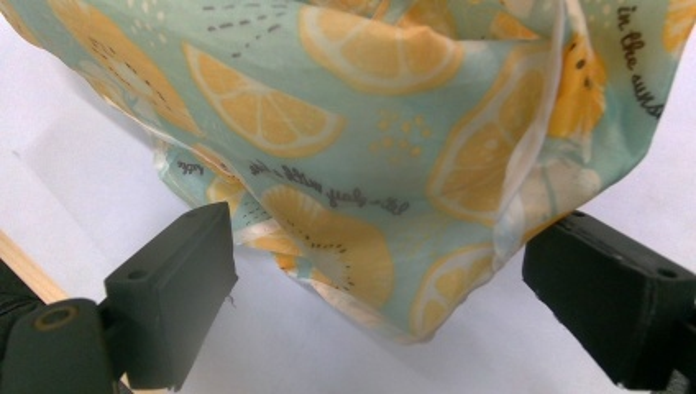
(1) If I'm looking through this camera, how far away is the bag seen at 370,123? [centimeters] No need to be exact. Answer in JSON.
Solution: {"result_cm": 6}
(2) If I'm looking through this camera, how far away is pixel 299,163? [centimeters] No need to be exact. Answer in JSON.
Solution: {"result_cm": 7}
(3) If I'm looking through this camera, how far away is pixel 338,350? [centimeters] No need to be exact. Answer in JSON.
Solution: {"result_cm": 17}
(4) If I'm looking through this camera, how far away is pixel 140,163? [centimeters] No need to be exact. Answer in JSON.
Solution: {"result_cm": 19}
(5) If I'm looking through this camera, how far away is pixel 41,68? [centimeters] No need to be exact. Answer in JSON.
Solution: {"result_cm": 21}
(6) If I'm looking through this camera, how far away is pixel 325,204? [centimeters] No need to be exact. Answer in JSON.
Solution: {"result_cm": 8}
